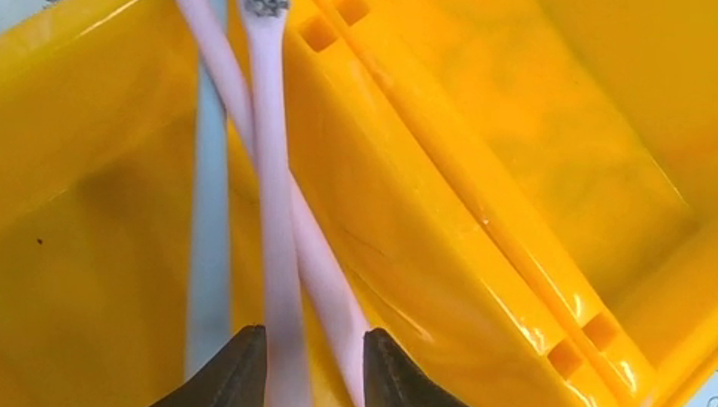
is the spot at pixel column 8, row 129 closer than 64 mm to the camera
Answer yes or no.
no
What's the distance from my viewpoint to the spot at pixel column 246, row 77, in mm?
141 mm
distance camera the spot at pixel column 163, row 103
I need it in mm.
188 mm
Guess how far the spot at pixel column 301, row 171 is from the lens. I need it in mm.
168 mm
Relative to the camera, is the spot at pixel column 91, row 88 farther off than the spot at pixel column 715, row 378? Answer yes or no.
no
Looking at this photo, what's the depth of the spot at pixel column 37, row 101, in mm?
137 mm
